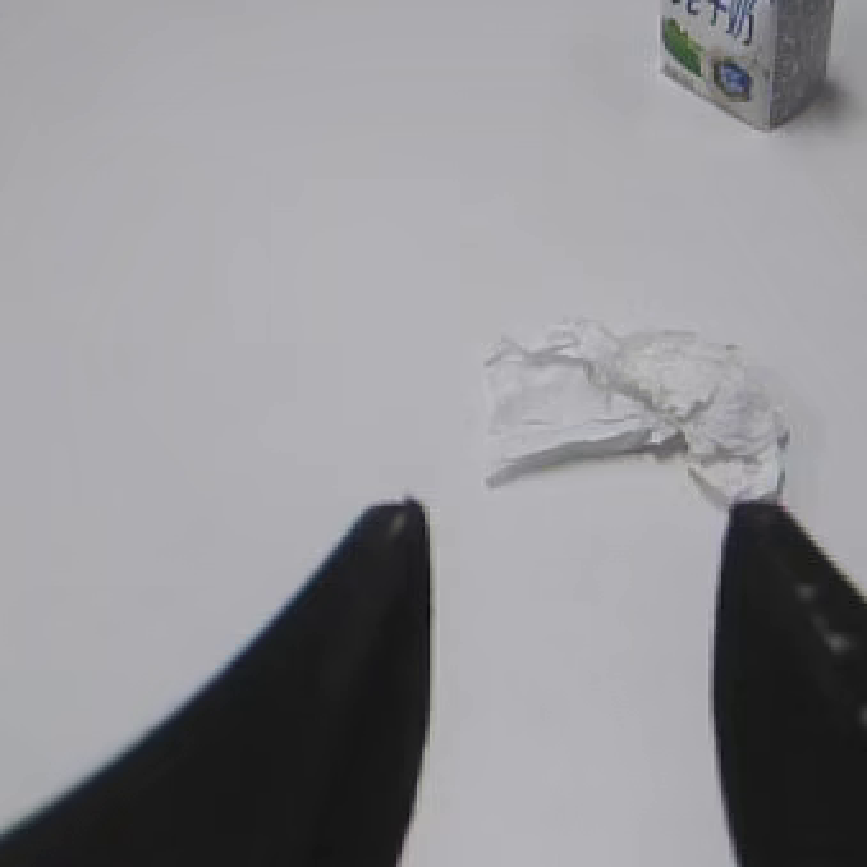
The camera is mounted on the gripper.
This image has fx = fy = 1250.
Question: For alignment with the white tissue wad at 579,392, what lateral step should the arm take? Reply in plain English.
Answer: Taken left-right from the claw, the white tissue wad at 579,392 is located 0.8cm to the right.

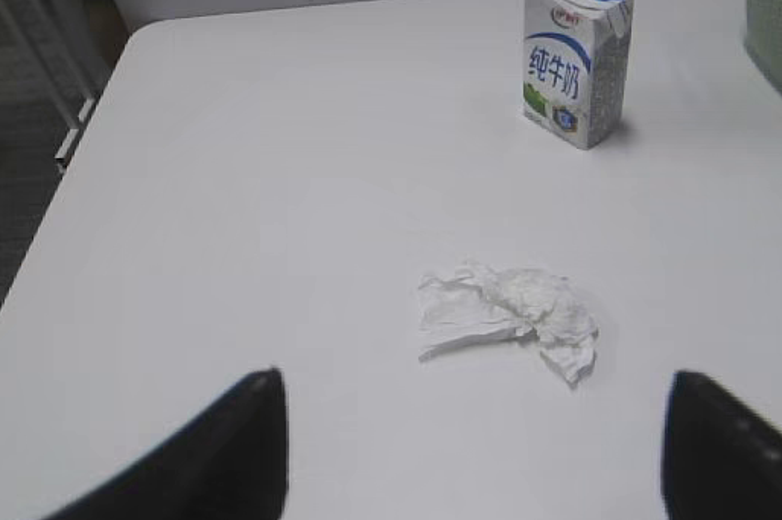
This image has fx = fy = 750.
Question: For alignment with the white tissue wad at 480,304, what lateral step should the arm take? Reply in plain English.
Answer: Taken left-right from the claw, the white tissue wad at 480,304 is located 1.0cm to the right.

